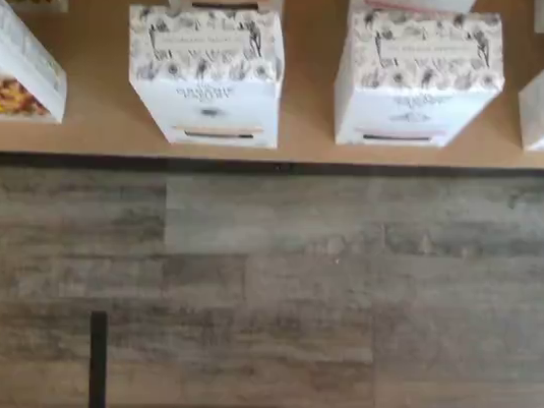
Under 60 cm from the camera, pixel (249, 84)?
Yes.
